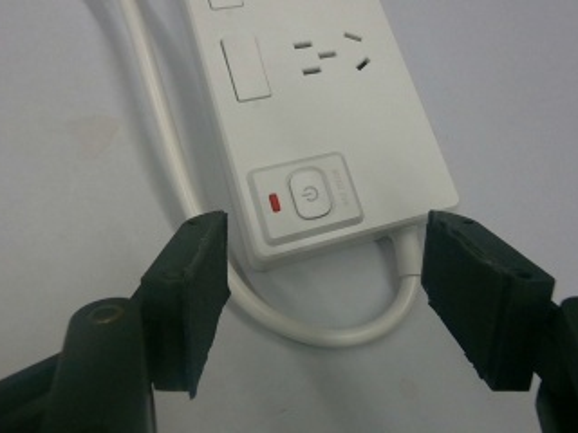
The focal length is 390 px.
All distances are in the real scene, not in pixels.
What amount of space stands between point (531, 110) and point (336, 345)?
0.160 meters

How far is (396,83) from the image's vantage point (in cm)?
16.6

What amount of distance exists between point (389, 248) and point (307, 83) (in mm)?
78

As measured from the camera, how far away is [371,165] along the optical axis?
154 mm

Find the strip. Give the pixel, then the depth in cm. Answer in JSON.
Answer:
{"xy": [315, 118], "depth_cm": 15.6}

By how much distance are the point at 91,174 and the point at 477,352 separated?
0.499 ft

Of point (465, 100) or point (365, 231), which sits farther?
point (465, 100)

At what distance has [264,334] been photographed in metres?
0.155

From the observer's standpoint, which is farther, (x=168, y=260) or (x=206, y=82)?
(x=206, y=82)

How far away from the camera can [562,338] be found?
6.4 centimetres

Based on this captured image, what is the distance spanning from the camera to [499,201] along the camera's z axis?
0.187 metres

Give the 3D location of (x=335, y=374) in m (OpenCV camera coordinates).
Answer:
(0.018, 0.063, 0.155)

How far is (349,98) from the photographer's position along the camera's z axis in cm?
16.1

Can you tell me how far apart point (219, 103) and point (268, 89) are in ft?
0.066

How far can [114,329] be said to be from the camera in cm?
6.1

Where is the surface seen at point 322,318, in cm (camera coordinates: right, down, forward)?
(1.4, 4.2, 16.0)

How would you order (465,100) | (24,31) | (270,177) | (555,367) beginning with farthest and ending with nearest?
(465,100) > (24,31) > (270,177) > (555,367)

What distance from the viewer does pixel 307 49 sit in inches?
6.45
